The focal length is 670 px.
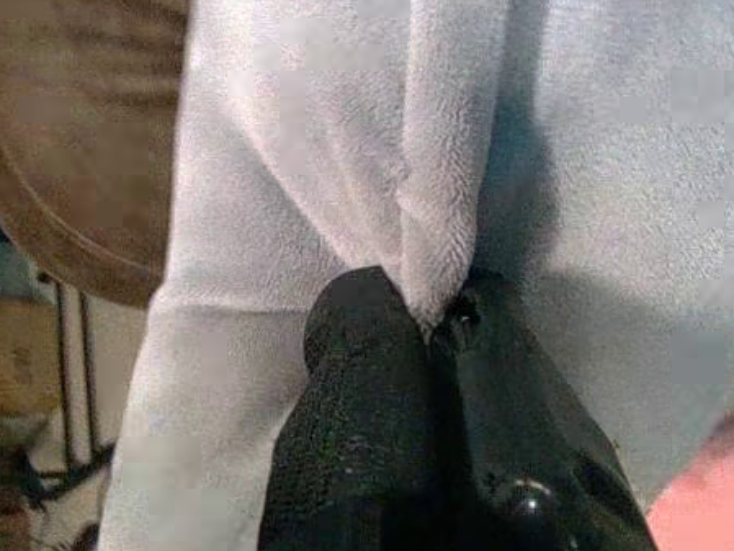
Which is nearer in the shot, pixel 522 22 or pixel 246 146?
pixel 522 22

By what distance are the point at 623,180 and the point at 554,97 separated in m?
0.015

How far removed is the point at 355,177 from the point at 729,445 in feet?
1.409

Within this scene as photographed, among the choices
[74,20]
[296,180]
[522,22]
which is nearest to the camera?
[522,22]

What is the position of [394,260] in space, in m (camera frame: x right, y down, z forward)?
(0.004, -0.002, 0.090)

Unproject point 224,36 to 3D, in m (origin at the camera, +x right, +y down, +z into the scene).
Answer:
(-0.022, -0.036, 0.100)

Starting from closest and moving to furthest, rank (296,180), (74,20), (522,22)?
1. (522,22)
2. (296,180)
3. (74,20)

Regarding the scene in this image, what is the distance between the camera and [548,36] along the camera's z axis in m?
0.080

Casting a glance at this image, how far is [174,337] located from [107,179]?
0.562 metres

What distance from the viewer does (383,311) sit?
0.257 feet

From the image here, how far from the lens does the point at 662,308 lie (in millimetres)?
94

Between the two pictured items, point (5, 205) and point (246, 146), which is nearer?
point (246, 146)

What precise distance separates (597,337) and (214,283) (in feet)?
0.207

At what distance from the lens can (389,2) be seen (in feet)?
0.264

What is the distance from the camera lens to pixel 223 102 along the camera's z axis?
106mm

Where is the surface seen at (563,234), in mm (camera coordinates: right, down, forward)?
(27, -6, 92)

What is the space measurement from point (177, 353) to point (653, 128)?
8.3 cm

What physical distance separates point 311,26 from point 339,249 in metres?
0.033

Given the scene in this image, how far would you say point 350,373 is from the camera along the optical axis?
6.8 cm

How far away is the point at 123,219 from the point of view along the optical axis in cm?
63.1

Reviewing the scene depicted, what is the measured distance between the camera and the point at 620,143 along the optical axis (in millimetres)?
87

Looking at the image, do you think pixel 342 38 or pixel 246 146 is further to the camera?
pixel 246 146

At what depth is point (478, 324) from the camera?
0.074m
